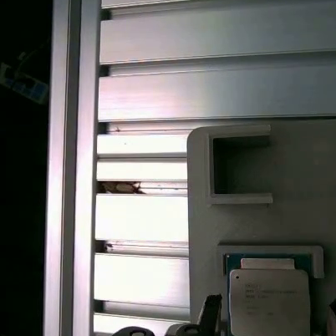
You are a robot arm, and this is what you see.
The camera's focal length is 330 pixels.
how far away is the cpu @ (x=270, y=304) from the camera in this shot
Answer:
Roughly 169 millimetres
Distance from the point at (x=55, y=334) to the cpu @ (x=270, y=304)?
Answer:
Roughly 143 millimetres
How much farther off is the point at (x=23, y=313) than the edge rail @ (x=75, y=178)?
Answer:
Roughly 989 millimetres
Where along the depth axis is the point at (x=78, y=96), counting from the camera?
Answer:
Roughly 232 millimetres
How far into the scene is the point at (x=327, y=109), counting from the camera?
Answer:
Roughly 190 millimetres
